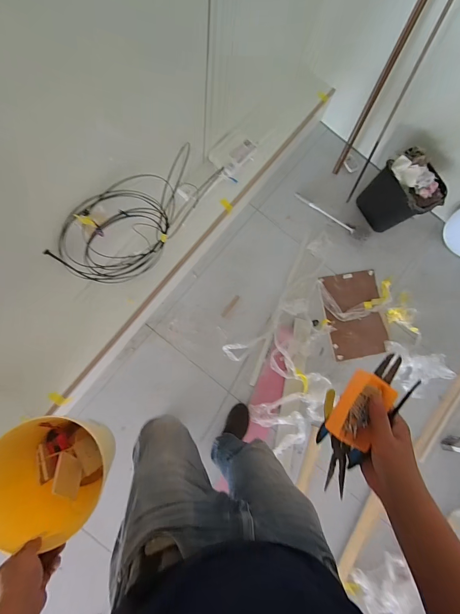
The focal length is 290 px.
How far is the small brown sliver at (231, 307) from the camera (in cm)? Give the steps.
Opposite edges: (238, 295), (222, 317)
Physical size: about 13.1 cm
Size in pixels = sqrt((238 - 222)^2 + (317 - 295)^2) = 27 px
Depth = focal length * physical size / size in pixels = 290 * 13.1 / 27 = 140.7 cm
